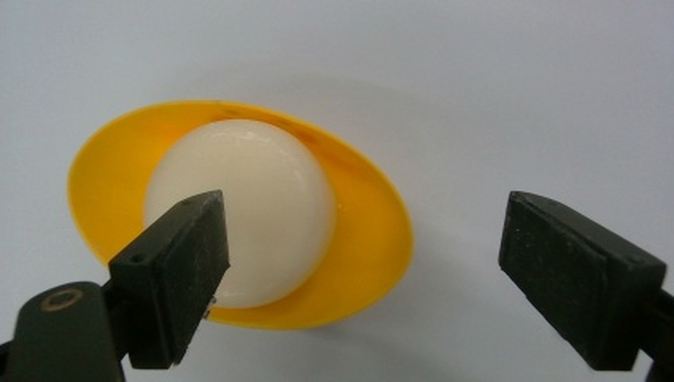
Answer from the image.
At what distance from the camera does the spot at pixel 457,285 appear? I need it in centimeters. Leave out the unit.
15.8
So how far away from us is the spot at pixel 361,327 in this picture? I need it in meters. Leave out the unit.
0.163
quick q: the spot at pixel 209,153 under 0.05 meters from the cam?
No
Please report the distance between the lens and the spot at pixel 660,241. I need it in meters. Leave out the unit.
0.148
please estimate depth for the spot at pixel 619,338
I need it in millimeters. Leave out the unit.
64
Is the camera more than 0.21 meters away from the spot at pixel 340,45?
No
